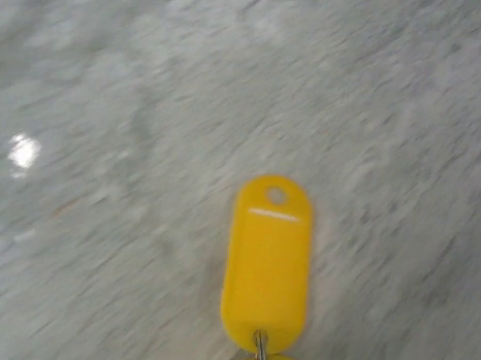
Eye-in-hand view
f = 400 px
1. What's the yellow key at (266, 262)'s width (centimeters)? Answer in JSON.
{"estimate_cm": 2.1}
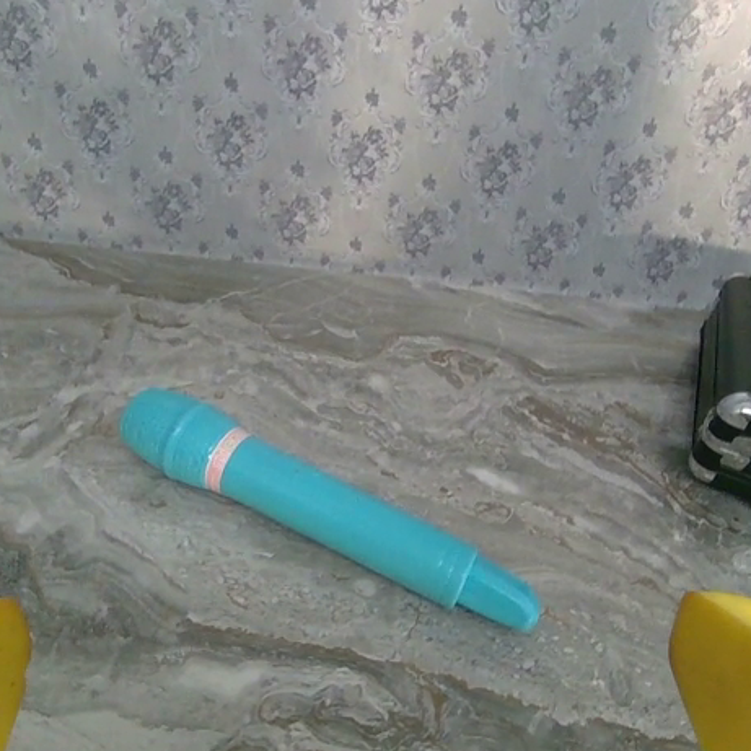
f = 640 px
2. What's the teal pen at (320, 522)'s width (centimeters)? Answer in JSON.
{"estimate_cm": 3.2}
